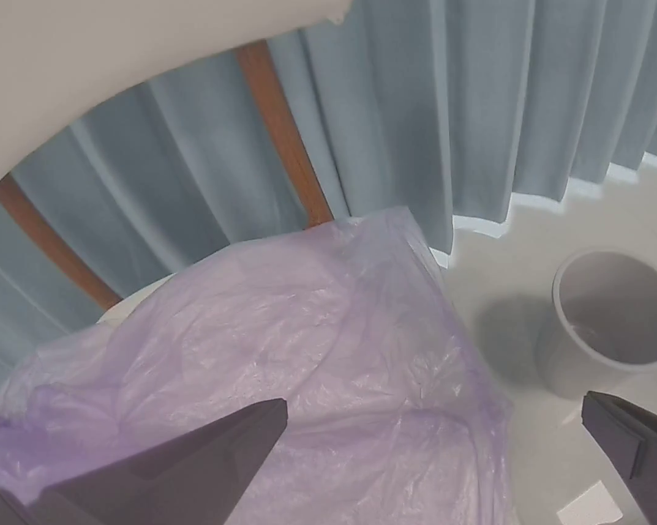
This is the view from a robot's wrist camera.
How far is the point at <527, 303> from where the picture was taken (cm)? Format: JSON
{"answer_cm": 61.9}
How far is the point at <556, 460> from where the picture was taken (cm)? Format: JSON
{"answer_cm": 41.7}
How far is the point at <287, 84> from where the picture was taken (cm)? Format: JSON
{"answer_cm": 44.1}
